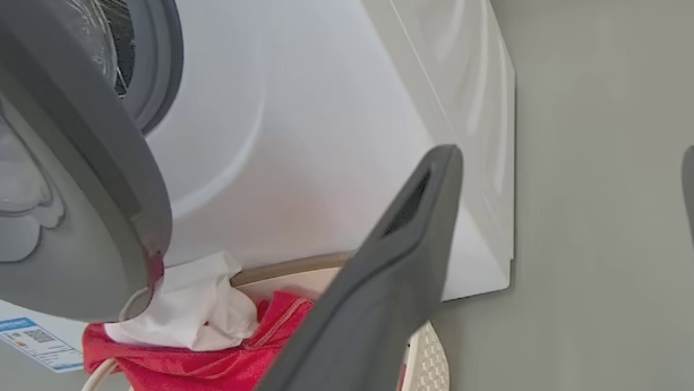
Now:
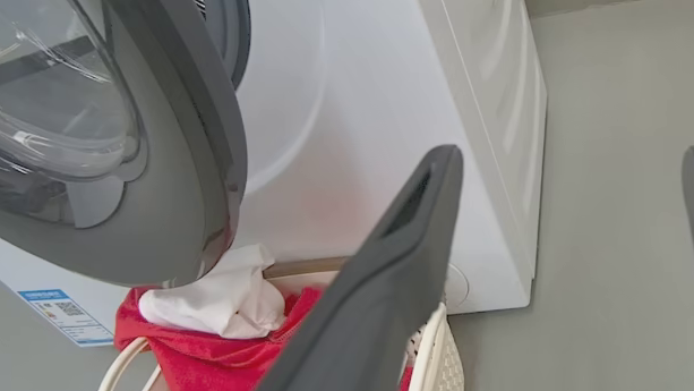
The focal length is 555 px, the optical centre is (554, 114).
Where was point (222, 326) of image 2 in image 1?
[192, 340]
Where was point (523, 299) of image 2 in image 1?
[502, 282]
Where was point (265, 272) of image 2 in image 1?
[232, 280]
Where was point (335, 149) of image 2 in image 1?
[287, 147]
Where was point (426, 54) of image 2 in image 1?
[368, 40]
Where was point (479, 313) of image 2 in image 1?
[457, 300]
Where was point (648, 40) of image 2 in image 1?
[613, 8]
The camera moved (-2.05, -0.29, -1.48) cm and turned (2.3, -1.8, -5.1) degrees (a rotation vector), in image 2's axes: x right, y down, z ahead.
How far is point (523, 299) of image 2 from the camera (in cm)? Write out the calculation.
Same point in image 1: (502, 282)
Lens distortion: small
With the camera's turn undone = (502, 282) rotated by (-2.3, 1.8, 5.1) degrees = (503, 301)
Disparity in x = 503 − 523 = -20 px
Pixels from centre = 503 − 554 = -51 px
Depth = (focal length × move right − pixels from centre × move ahead) / disparity = (555 × (-2.05) − (-51) × (-1.48)) / (-20) = (-1137.75 − 75.48) / (-20) = -1213.23 / (-20) = 60.7 cm
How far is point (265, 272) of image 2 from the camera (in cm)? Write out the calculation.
Same point in image 1: (232, 280)
Lens distortion: small
With the camera's turn undone = (232, 280) rotated by (-2.3, 1.8, 5.1) degrees = (237, 273)
Disparity in x = 237 − 265 = -28 px
Pixels from centre = 237 − 554 = -317 px
Depth = (focal length × move right − pixels from centre × move ahead) / disparity = (555 × (-2.05) − (-317) × (-1.48)) / (-28) = (-1137.75 − 469.16) / (-28) = -1606.91 / (-28) = 57.4 cm
